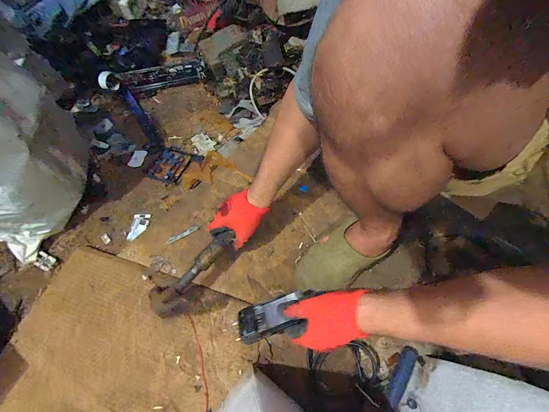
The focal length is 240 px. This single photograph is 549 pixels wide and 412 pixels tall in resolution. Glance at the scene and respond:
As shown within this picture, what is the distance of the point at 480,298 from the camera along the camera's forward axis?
243 mm

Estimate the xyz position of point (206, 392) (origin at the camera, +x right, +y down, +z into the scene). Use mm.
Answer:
(-122, 337, 440)

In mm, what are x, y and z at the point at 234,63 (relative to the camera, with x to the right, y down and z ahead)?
(-121, -430, 732)

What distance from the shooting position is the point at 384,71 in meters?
0.13

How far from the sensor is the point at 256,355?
0.46m

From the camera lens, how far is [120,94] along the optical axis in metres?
0.73

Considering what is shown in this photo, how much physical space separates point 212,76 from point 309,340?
75.3 cm

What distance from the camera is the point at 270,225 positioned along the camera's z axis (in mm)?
583

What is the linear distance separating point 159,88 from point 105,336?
2.262 ft

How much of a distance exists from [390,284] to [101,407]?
0.60 meters

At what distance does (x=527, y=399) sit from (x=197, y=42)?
3.395ft

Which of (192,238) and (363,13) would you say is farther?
(192,238)

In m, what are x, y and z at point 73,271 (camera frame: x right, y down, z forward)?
(-0.446, 0.146, 0.538)

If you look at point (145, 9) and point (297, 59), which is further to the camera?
point (145, 9)

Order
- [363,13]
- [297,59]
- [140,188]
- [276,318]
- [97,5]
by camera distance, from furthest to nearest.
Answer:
[97,5], [297,59], [140,188], [276,318], [363,13]

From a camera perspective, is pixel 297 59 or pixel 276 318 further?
pixel 297 59

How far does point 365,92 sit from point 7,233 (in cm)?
77.5

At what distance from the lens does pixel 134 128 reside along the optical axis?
71.5cm

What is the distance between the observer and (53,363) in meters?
0.47

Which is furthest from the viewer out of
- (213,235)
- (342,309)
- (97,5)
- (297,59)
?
(97,5)

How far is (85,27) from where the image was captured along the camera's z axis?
0.76m

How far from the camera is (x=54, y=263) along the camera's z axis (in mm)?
574

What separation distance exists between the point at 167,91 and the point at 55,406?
0.80 meters
